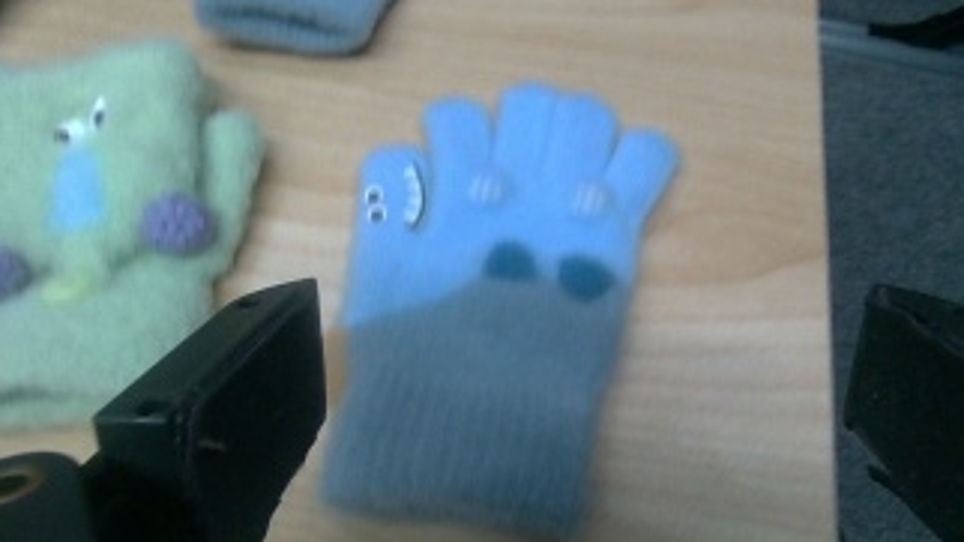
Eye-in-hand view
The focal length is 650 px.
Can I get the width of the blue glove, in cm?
Approximately 7.0 cm.

